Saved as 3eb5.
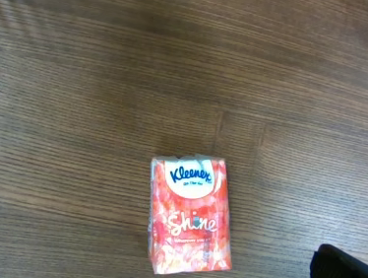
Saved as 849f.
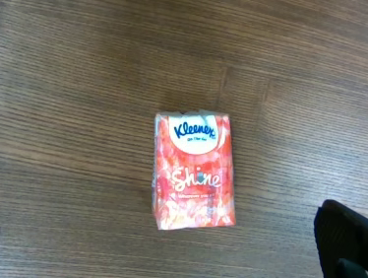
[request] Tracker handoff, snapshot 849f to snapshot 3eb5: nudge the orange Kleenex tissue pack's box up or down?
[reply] down
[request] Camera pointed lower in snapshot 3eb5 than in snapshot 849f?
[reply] no
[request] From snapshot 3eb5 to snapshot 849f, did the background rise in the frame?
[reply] yes
